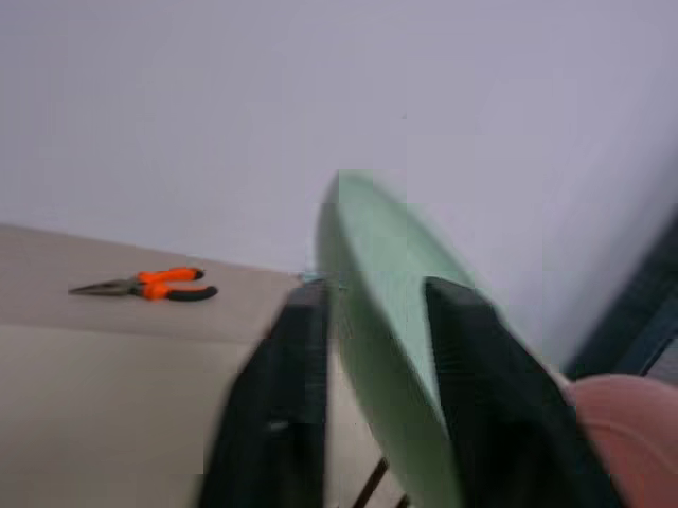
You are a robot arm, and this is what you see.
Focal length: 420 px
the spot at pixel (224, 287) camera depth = 553 millimeters
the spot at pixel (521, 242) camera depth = 852 millimeters
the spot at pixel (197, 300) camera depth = 505 millimeters
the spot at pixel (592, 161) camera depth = 822 millimeters
